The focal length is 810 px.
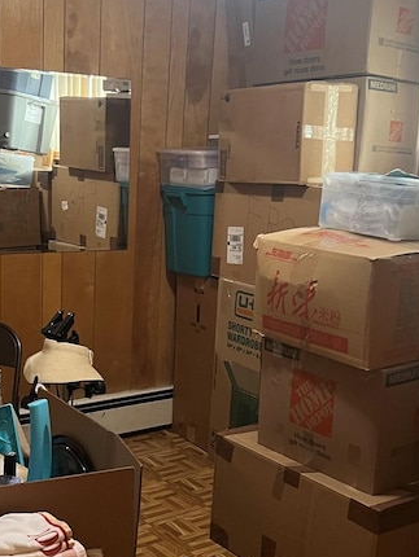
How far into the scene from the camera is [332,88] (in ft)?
10.4

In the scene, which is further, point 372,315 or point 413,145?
point 413,145

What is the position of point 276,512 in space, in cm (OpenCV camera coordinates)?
(22, 76, 258)

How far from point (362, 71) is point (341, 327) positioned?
126 cm

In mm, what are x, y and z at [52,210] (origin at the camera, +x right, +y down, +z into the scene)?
(-673, -288, 3463)

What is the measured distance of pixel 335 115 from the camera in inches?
126

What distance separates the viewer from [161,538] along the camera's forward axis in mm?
2842

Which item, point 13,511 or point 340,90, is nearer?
point 13,511

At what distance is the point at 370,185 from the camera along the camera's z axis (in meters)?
2.52

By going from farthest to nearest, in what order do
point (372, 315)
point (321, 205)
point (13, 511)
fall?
point (321, 205) > point (372, 315) > point (13, 511)

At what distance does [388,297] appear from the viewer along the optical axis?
229cm

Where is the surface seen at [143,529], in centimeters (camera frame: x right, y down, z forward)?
(-24, 93, 290)

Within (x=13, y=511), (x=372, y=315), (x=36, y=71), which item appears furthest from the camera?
(x=36, y=71)

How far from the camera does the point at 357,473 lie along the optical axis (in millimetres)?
2394

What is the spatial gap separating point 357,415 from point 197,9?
2.21m

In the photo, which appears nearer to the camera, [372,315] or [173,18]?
[372,315]

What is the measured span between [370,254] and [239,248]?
121 cm

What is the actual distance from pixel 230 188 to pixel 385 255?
1.32 meters

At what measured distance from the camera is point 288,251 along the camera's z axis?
2.52 meters

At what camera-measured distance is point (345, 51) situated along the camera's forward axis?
323cm

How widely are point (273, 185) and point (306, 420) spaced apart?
1119mm

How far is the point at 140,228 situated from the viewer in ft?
12.4

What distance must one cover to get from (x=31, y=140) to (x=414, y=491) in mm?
2031
